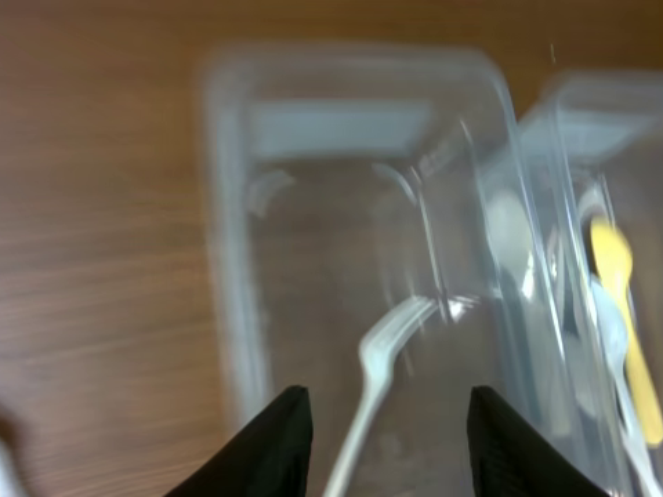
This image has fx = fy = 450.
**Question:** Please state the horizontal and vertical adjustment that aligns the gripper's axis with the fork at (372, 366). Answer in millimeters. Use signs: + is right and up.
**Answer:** -13, -106

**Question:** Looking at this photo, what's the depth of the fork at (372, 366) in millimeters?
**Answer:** 265

